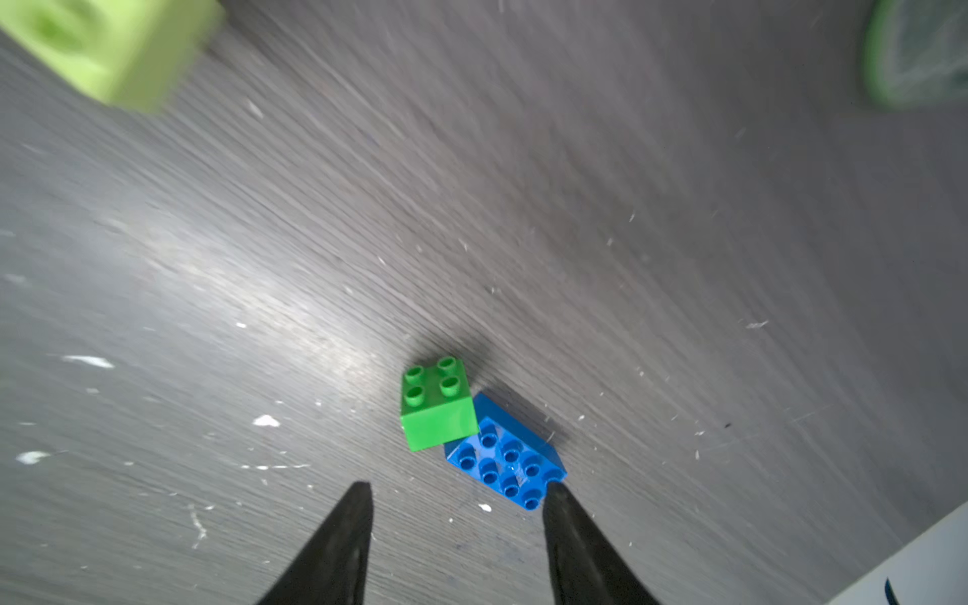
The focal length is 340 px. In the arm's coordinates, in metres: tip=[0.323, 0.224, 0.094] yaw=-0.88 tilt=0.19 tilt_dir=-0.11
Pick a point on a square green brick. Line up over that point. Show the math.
Square green brick: pixel (438, 403)
Going straight down, the gripper lands at: (454, 385)
Gap right in the image ~ -0.008 m
Gap up in the image ~ -0.005 m
Image right, in the arm's axes = (cos(yaw), sin(yaw)) = (cos(-0.88), sin(-0.88)) = (0.637, -0.771)
Image up, in the arm's axes = (-sin(yaw), cos(yaw)) = (0.771, 0.637)
Move = gap right * image right + gap up * image up = -0.008 * (0.637, -0.771) + (-0.005) * (0.771, 0.637) = (-0.009, 0.003) m
New position = tip + move = (0.323, 0.224) + (-0.009, 0.003) = (0.314, 0.227) m
Distance to move = sqrt((-0.009)**2 + 0.003**2) = 0.009 m
Lined up before the move (within 0.02 m)? 0.009 < 0.02, so yes
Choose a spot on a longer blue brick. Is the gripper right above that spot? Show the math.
Longer blue brick: pixel (505, 460)
Going straight down, the gripper lands at: (454, 385)
Gap right in the image ~ 0.026 m
Gap up in the image ~ -0.047 m
Image right, in the arm's axes = (cos(yaw), sin(yaw)) = (cos(-0.88), sin(-0.88)) = (0.637, -0.771)
Image up, in the arm's axes = (-sin(yaw), cos(yaw)) = (0.771, 0.637)
Move = gap right * image right + gap up * image up = 0.026 * (0.637, -0.771) + (-0.047) * (0.771, 0.637) = (-0.020, -0.050) m
New position = tip + move = (0.323, 0.224) + (-0.020, -0.050) = (0.303, 0.174) m
Distance to move = sqrt((-0.020)**2 + (-0.050)**2) = 0.054 m
Lined up (within 0.02 m)? 0.054 >= 0.02, so no
